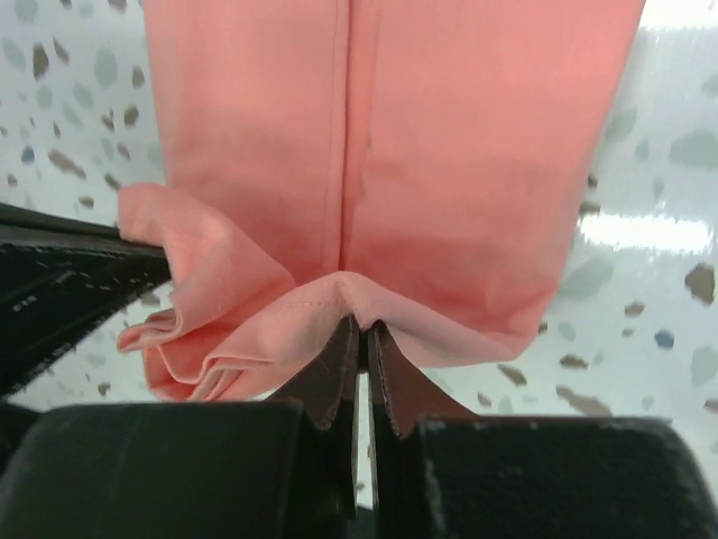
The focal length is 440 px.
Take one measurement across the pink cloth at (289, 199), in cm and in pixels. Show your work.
True size ≈ 18.9 cm
Endpoints: (120, 199), (579, 199)
Size in the image = 579 − 120 = 459 px
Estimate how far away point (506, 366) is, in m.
0.238
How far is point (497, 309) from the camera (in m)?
0.218
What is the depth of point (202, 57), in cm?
22.3
